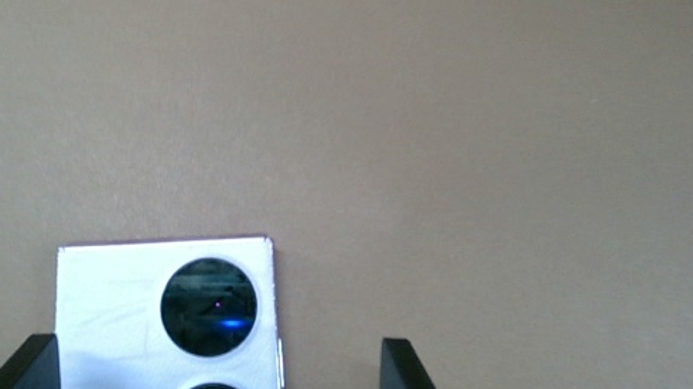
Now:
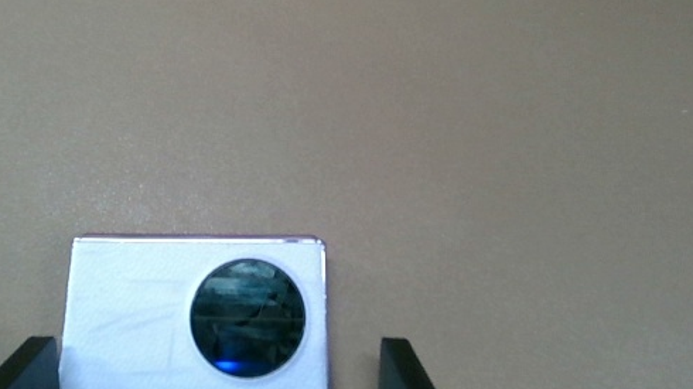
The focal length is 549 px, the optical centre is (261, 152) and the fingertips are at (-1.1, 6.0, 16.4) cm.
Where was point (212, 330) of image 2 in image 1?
[179, 320]
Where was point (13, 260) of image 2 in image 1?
[8, 267]
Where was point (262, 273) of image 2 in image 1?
[219, 270]
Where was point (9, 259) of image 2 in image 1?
[4, 266]
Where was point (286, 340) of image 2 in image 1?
[241, 324]
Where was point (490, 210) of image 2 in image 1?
[419, 200]
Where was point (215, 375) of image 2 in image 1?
[184, 356]
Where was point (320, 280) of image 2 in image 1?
[269, 272]
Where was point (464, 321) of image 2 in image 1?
[397, 298]
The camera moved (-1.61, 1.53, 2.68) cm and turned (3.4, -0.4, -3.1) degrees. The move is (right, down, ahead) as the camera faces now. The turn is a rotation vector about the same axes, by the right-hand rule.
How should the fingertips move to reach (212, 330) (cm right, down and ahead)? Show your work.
Match in image 1: (179, 320)
Lens distortion: small
With the camera's turn undone = (179, 320) rotated by (-3.4, 0.4, 3.1) degrees = (171, 351)
Disparity in x = 171 - 212 = -41 px
Pixels from centre = 171 - 261 = -90 px
Depth = (focal length · move right - pixels from centre · move ahead) / disparity = (549 · (-1.61) - (-90) · 2.68) / (-41) = (-883.89 - (-241.2)) / (-41) = -642.69 / (-41) = 15.7 cm
Right of the camera = (x - centre x) · depth / focal length = (212 - 261) · 15.7 / 549 = -1.4 cm
Down from the camera = (y - centre y) · depth / focal length = (330 - 152) · 15.7 / 549 = 5.1 cm
From the fingertips = (right, down, depth) - fingertips = (-1.4, 5.1, 15.7) - (-1.1, 6.0, 16.4) = (-0.3, -0.9, -0.7) cm
Between the fingers? yes
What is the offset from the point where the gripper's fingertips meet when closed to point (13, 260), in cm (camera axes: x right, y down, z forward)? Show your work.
Match in image 1: (8, 267)
Lens distortion: small
With the camera's turn undone = (8, 267) rotated by (-3.4, 0.4, 3.1) degrees = (2, 287)
Disparity in y = 287 - 260 = 27 px
Pixels from centre = 287 - 152 = 135 px
Depth = (focal length · move down - pixels from centre · move ahead) / disparity = (549 · 1.53 - 135 · 2.68) / 27 = (839.97 - 361.8) / 27 = 478.17 / 27 = 17.7 cm
Right of the camera = (x - centre x) · depth / focal length = (13 - 261) · 17.7 / 549 = -8.0 cm
Down from the camera = (y - centre y) · depth / focal length = (260 - 152) · 17.7 / 549 = 3.5 cm
From the fingertips = (right, down, depth) - fingertips = (-8.0, 3.5, 17.7) - (-1.1, 6.0, 16.4) = (-6.9, -2.5, 1.3) cm
Between the fingers? no
